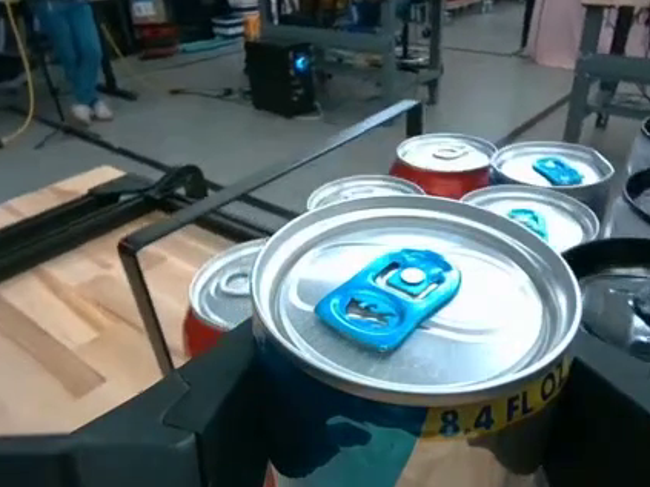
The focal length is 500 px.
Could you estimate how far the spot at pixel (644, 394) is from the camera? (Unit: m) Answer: 0.064 m.
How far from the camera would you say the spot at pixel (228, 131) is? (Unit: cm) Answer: 325.6 cm.
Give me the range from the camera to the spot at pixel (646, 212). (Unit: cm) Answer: 13.6 cm.
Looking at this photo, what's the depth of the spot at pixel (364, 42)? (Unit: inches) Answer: 119.6 in.
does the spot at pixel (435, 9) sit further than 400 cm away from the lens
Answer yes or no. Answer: No.
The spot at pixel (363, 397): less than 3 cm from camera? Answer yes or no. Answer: No.
